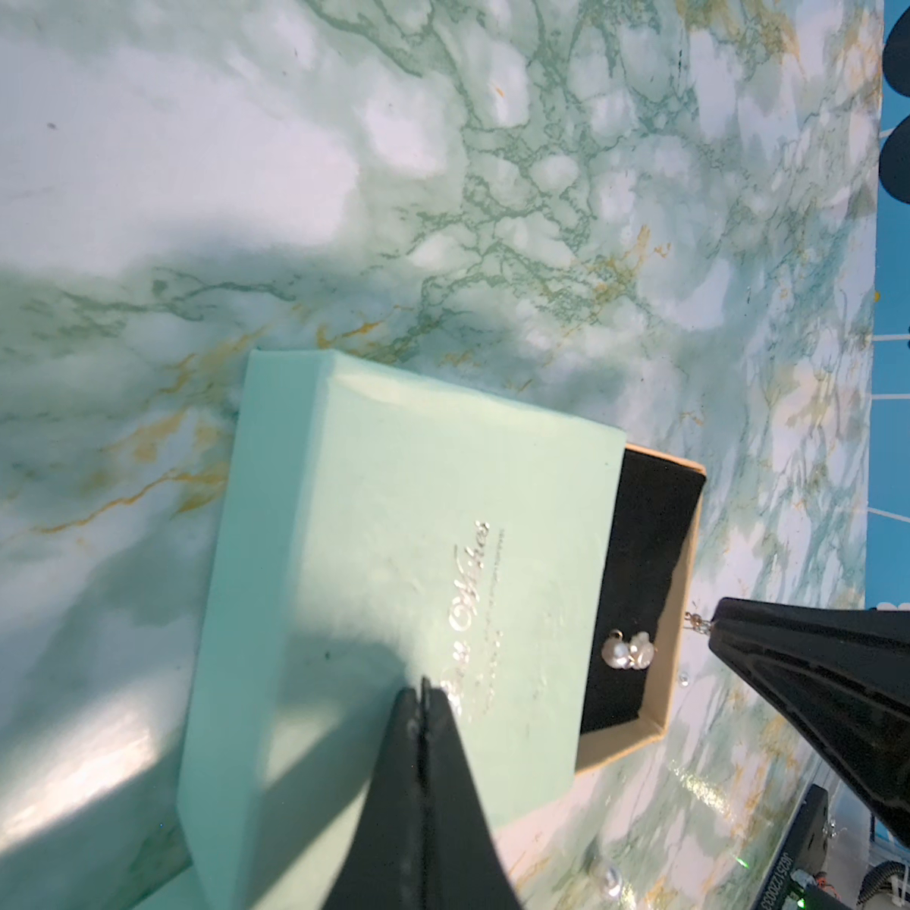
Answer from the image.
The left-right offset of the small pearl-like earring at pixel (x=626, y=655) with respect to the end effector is 7.0 centimetres to the right.
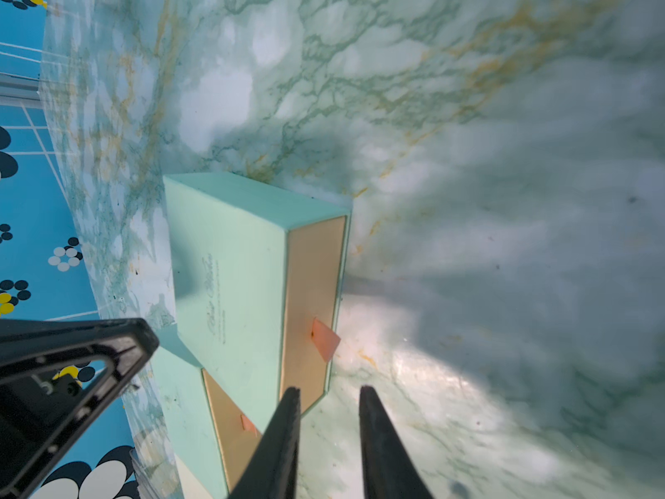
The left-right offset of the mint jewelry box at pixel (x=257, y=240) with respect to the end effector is 2.3 centimetres to the left.
